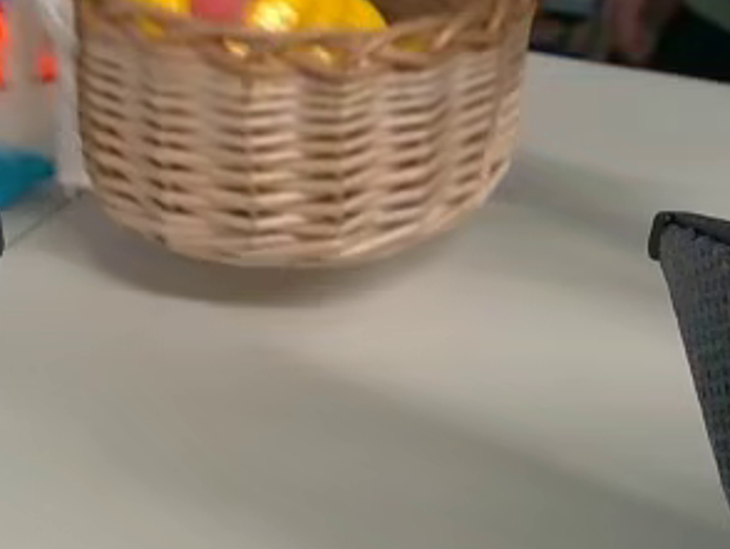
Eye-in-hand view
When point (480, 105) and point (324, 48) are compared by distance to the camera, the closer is point (324, 48).
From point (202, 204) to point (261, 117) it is 43 millimetres.
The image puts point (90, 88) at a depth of 359 millimetres.
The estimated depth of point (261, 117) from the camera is 337 millimetres.
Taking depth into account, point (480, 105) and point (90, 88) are 149 millimetres apart.
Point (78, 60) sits 359 millimetres from the camera.
